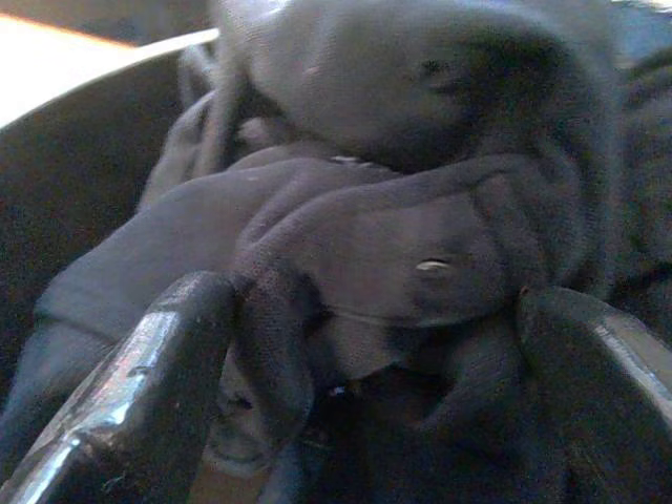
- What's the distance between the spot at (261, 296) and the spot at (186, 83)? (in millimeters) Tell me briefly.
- About 119 mm, straight-line.
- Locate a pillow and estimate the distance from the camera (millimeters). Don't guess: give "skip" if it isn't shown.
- skip
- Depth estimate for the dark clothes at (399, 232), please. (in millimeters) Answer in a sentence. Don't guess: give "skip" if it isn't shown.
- That's 99 mm.
